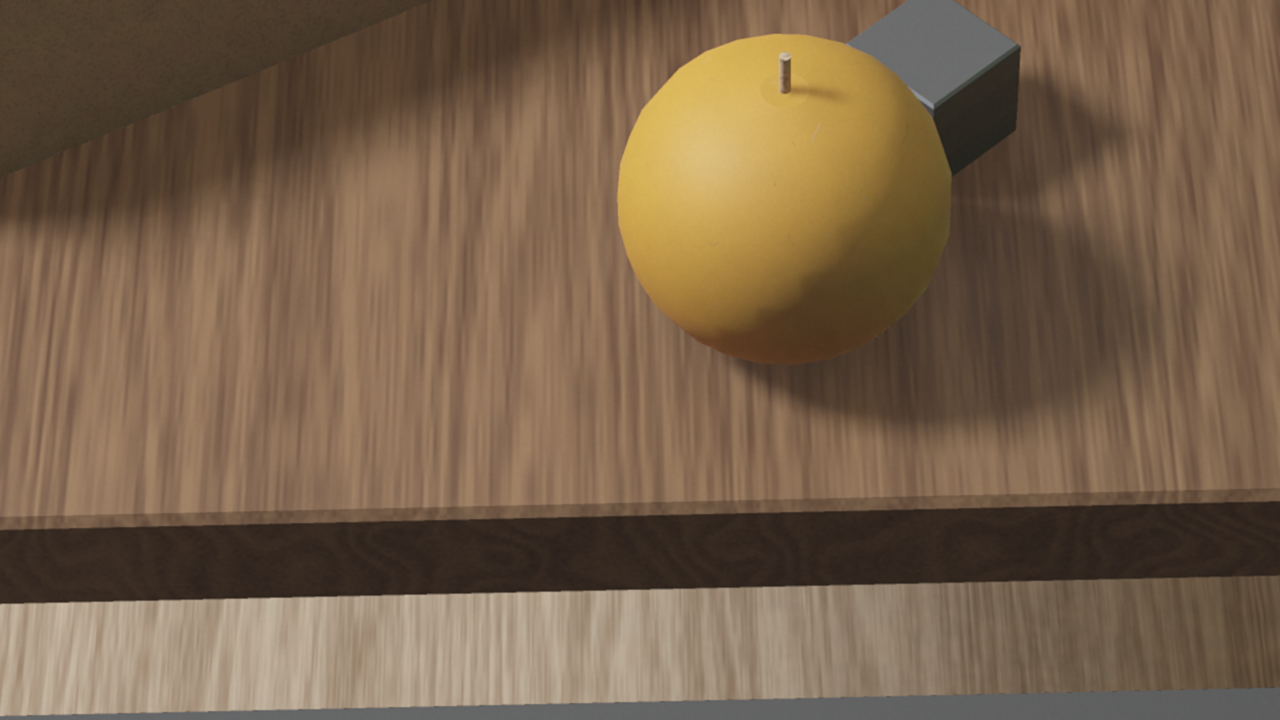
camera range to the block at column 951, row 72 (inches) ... 39.9
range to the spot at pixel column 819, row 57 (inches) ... 38.0
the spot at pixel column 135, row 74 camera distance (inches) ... 40.9
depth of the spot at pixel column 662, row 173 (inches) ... 37.7
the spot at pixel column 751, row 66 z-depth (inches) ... 37.9
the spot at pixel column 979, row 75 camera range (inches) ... 39.9
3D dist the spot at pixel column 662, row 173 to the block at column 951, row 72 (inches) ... 3.5
